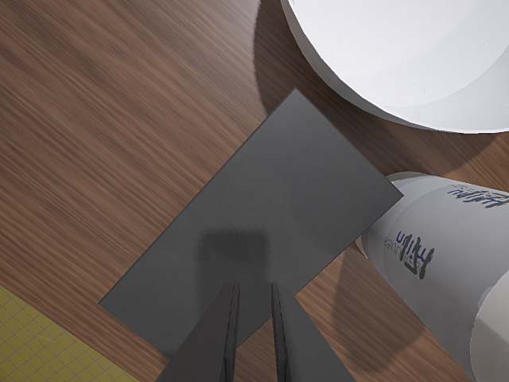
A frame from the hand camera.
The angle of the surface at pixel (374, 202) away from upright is 90°.
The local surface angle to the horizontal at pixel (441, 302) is 90°.
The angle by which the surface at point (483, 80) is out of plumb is 23°.
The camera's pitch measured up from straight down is 12°.
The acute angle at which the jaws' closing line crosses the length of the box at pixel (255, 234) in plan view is 47°.
